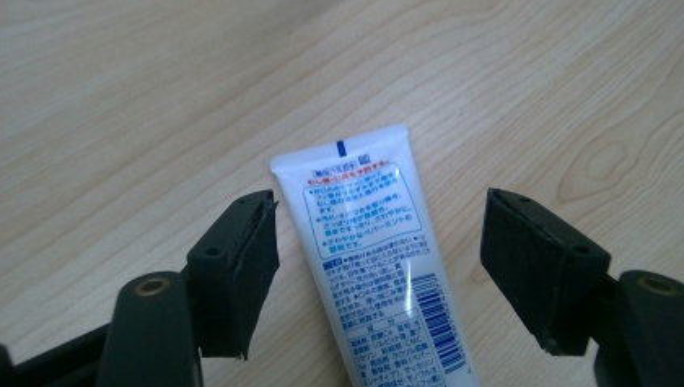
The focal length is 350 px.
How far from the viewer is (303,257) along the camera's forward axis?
15.2 cm

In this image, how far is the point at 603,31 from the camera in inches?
7.11

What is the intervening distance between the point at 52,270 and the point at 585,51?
268mm

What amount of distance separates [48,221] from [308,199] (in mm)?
112

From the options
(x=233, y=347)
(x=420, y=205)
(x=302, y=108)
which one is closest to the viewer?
(x=233, y=347)

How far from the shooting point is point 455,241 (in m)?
0.16

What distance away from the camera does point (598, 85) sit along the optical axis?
0.571 ft

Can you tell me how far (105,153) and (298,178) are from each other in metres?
0.09

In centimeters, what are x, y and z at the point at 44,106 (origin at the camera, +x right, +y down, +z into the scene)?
(-13.6, -4.0, 16.1)

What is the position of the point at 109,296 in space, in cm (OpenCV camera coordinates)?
(-9.6, 4.3, 14.5)

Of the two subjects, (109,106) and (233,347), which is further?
(109,106)

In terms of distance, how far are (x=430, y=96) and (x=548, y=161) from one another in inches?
2.47

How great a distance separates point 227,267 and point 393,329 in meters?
0.07

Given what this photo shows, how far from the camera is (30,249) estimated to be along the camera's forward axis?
0.485 feet

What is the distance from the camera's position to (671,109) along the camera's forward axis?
0.567ft

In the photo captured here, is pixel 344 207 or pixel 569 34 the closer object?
pixel 344 207

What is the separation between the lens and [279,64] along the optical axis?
17.0 centimetres

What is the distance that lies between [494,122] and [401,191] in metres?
0.06

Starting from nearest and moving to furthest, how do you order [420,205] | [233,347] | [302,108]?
[233,347], [420,205], [302,108]

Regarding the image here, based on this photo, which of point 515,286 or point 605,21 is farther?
point 605,21

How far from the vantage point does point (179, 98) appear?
16.4cm

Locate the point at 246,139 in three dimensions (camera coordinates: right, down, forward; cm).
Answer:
(-4.3, -2.5, 16.1)

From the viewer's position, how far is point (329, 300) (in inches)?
5.17
